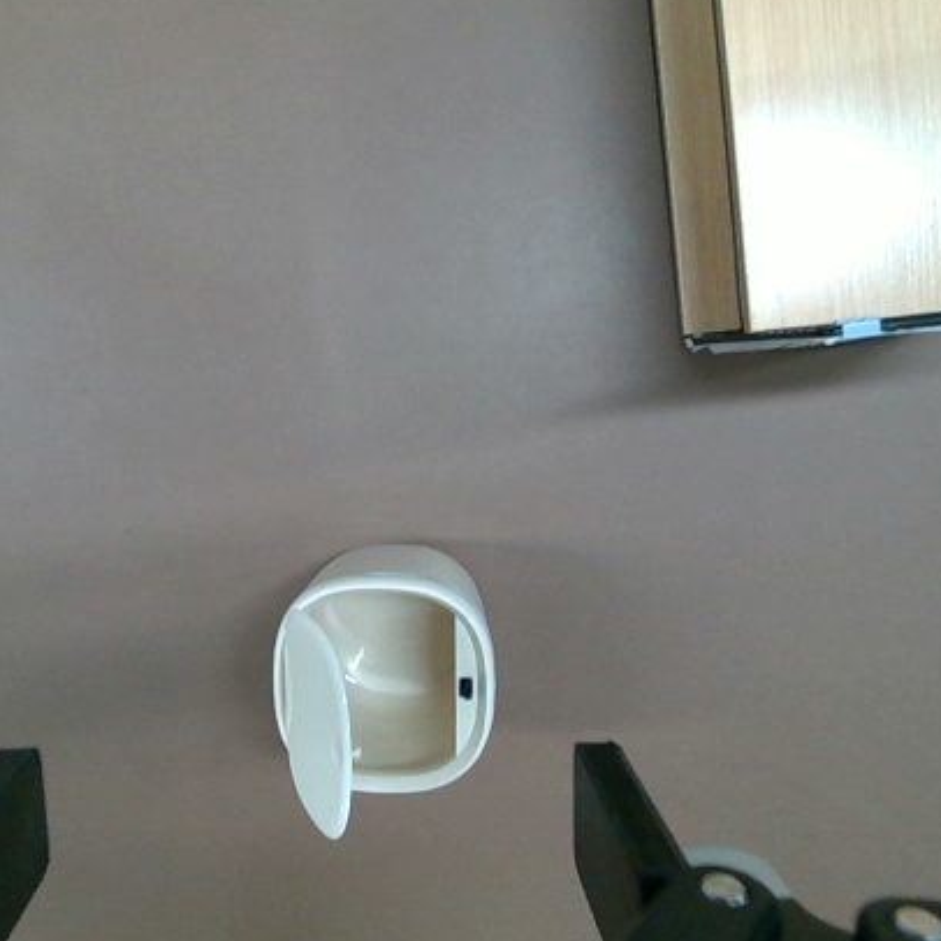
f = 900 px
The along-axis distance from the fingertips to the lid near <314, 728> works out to 36 centimeters.
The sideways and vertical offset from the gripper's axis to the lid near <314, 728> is 3 centimeters to the left and 17 centimeters down.
